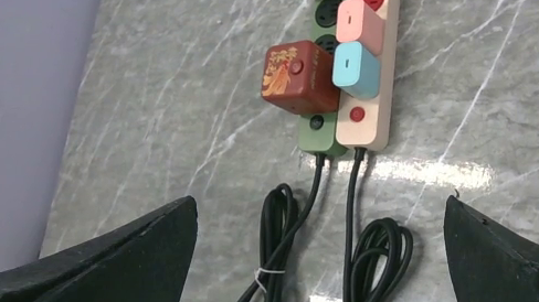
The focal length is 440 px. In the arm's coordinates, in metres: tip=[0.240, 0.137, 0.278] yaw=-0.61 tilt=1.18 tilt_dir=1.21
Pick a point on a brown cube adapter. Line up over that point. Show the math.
Brown cube adapter: pixel (299, 77)
Going straight down, the gripper lands at: (492, 238)
Gap right in the image ≈ -0.139 m
Gap up in the image ≈ 0.145 m
Image right, in the arm's axes = (cos(yaw), sin(yaw)) = (cos(-0.61), sin(-0.61)) = (0.820, -0.573)
Image up, in the arm's axes = (-sin(yaw), cos(yaw)) = (0.573, 0.820)
Move = gap right × image right + gap up × image up = -0.139 × (0.820, -0.573) + 0.145 × (0.573, 0.820) = (-0.031, 0.199) m
Target = tip + move = (0.240, 0.137) + (-0.031, 0.199) = (0.209, 0.336) m
Length of the move = √((-0.031)² + 0.199²) = 0.201 m
Lined up to begin with (within 0.02 m)? 0.201 ≥ 0.02, so no
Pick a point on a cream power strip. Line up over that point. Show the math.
Cream power strip: pixel (358, 119)
Going straight down, the gripper lands at: (492, 238)
Gap right in the image ≈ -0.111 m
Gap up in the image ≈ 0.117 m
Image right, in the arm's axes = (cos(yaw), sin(yaw)) = (cos(-0.61), sin(-0.61)) = (0.820, -0.573)
Image up, in the arm's axes = (-sin(yaw), cos(yaw)) = (0.573, 0.820)
Move = gap right × image right + gap up × image up = -0.111 × (0.820, -0.573) + 0.117 × (0.573, 0.820) = (-0.024, 0.160) m
Target = tip + move = (0.240, 0.137) + (-0.024, 0.160) = (0.216, 0.297) m
Length of the move = √((-0.024)² + 0.160²) = 0.162 m
Lined up to begin with (within 0.02 m)? 0.162 ≥ 0.02, so no
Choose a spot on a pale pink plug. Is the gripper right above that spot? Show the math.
Pale pink plug: pixel (360, 23)
Going straight down, the gripper lands at: (492, 238)
Gap right in the image ≈ -0.084 m
Gap up in the image ≈ 0.192 m
Image right, in the arm's axes = (cos(yaw), sin(yaw)) = (cos(-0.61), sin(-0.61)) = (0.820, -0.573)
Image up, in the arm's axes = (-sin(yaw), cos(yaw)) = (0.573, 0.820)
Move = gap right × image right + gap up × image up = -0.084 × (0.820, -0.573) + 0.192 × (0.573, 0.820) = (0.041, 0.206) m
Target = tip + move = (0.240, 0.137) + (0.041, 0.206) = (0.281, 0.343) m
Length of the move = √(0.041² + 0.206²) = 0.210 m
Lined up (within 0.02 m)? 0.210 ≥ 0.02, so no
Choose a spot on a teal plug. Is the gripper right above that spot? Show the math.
Teal plug: pixel (356, 67)
Going straight down, the gripper lands at: (492, 238)
Gap right in the image ≈ -0.090 m
Gap up in the image ≈ 0.149 m
Image right, in the arm's axes = (cos(yaw), sin(yaw)) = (cos(-0.61), sin(-0.61)) = (0.820, -0.573)
Image up, in the arm's axes = (-sin(yaw), cos(yaw)) = (0.573, 0.820)
Move = gap right × image right + gap up × image up = -0.090 × (0.820, -0.573) + 0.149 × (0.573, 0.820) = (0.012, 0.174) m
Target = tip + move = (0.240, 0.137) + (0.012, 0.174) = (0.252, 0.311) m
Length of the move = √(0.012² + 0.174²) = 0.174 m
Lined up (within 0.02 m)? 0.174 ≥ 0.02, so no
